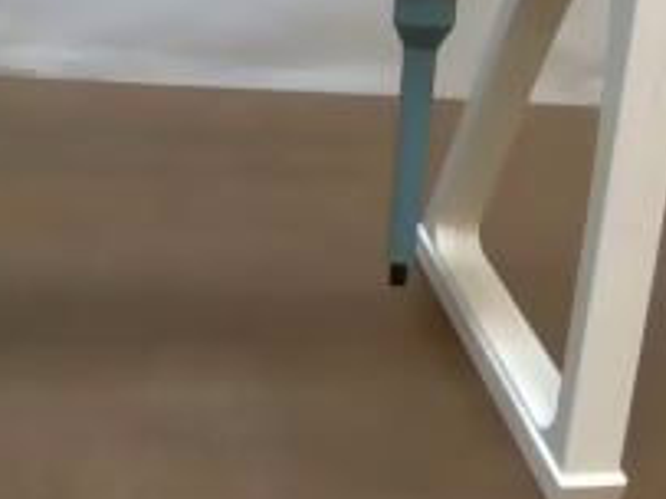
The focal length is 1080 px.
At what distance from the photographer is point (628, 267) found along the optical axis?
1.141ft

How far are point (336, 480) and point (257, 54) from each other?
0.34 m

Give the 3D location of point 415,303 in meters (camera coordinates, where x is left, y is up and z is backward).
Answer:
(-0.035, -0.023, -0.475)

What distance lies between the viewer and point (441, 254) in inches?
19.04

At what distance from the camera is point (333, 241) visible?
0.51 m

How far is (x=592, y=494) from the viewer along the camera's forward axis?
0.38 meters

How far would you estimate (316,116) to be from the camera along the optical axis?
0.63 m

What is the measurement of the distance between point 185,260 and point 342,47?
23.3 cm

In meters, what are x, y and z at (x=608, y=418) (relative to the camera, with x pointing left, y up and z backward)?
(-0.092, -0.056, -0.368)

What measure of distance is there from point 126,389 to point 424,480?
11.3 centimetres

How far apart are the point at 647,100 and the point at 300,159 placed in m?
0.27

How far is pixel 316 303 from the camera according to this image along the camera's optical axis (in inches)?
18.23

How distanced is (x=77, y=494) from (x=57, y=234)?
6.32 inches

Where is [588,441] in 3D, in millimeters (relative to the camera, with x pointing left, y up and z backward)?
(-86, -64, -370)

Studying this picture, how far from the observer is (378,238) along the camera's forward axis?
1.700ft

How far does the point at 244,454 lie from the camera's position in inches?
14.80

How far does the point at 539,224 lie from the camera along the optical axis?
0.56 m

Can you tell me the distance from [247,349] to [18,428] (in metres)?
0.10
